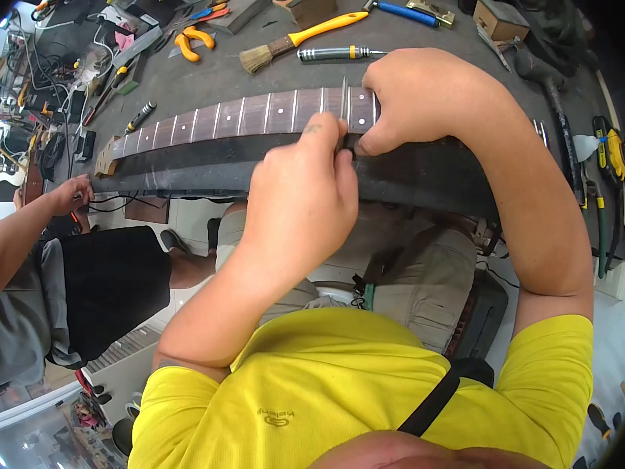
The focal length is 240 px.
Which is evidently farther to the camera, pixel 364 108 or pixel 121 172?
pixel 121 172

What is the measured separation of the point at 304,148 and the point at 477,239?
62.0 cm

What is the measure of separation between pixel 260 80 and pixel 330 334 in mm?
373

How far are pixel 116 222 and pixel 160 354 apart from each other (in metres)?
1.755

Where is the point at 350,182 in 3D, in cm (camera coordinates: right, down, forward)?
(3.1, -4.3, 19.2)

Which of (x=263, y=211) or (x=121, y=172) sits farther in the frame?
(x=121, y=172)

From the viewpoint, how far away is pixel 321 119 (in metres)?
0.165

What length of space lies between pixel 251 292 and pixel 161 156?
29.2cm

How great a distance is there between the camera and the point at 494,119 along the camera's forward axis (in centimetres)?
11.5

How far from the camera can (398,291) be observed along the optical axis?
45.6 centimetres

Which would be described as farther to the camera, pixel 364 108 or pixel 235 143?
pixel 235 143

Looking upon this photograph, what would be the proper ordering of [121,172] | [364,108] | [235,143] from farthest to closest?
[121,172]
[235,143]
[364,108]

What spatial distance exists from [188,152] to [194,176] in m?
0.044

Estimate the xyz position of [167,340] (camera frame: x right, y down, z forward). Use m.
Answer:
(-0.179, 0.131, 0.238)

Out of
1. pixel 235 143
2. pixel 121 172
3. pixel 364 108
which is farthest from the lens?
pixel 121 172

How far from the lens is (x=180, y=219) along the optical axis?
4.042 ft

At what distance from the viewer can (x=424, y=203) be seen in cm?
23.2

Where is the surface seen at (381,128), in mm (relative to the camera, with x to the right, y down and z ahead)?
(61, -92, 189)

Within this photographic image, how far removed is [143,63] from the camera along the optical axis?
1.081 ft

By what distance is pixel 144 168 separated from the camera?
0.333 metres

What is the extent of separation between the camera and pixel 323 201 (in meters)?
0.163

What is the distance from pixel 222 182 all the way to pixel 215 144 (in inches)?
2.23

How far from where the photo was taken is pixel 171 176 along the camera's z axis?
318 mm
